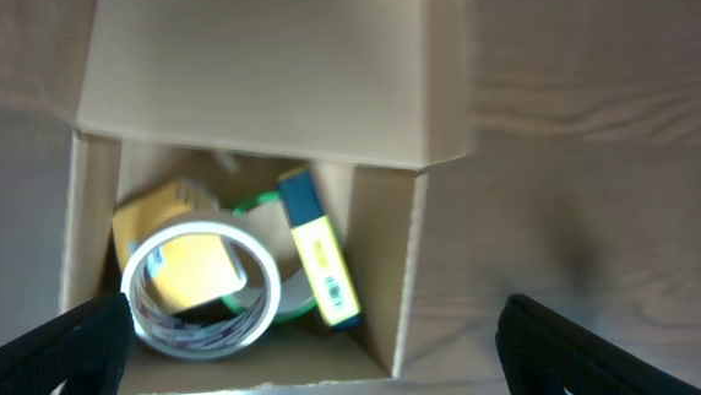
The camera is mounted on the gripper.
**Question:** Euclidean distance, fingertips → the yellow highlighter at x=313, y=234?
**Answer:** 15.6 cm

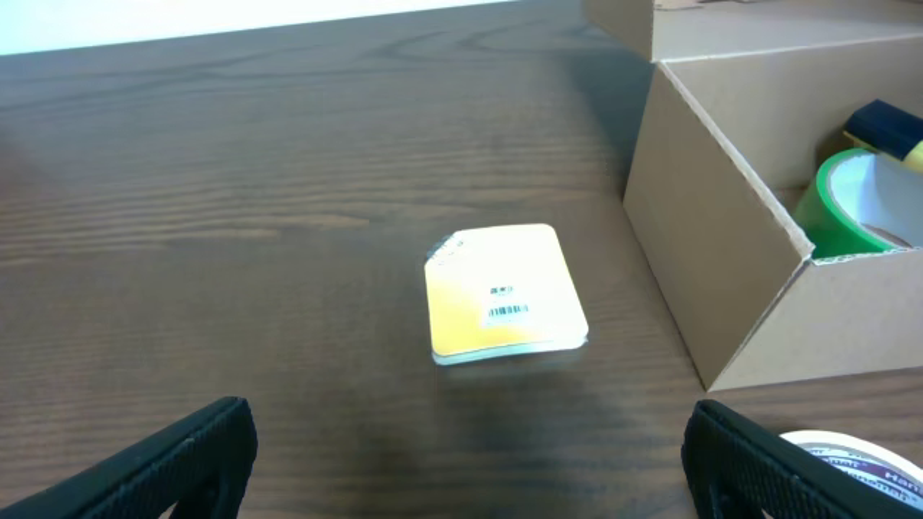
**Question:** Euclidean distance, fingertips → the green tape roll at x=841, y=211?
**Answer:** 22.2 cm

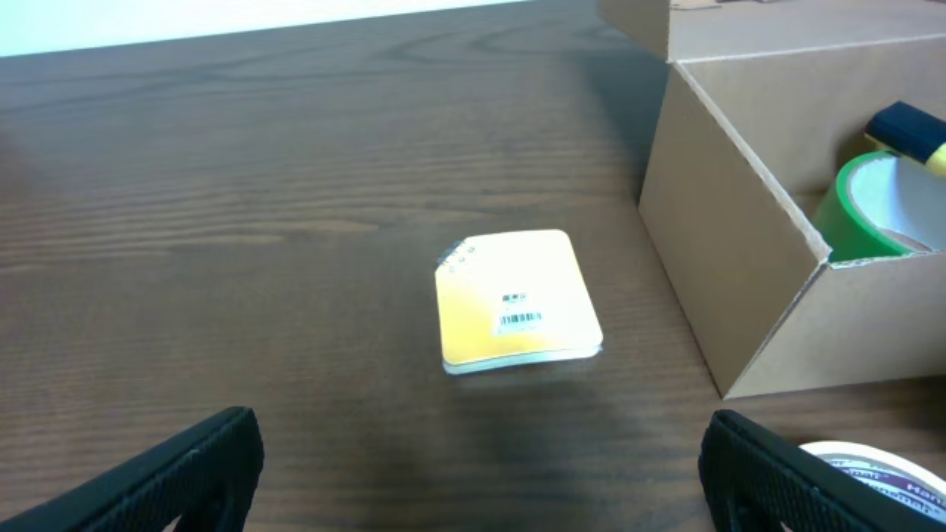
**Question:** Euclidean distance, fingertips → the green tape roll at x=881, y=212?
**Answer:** 30.1 cm

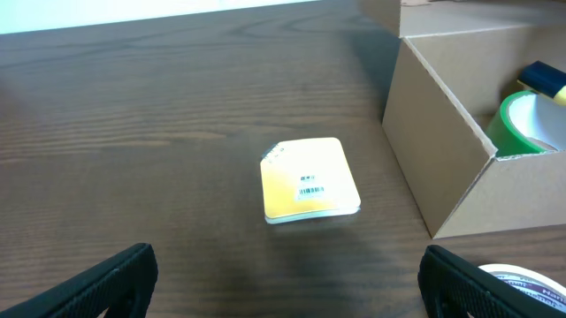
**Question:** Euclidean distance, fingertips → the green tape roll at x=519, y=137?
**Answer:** 21.8 cm

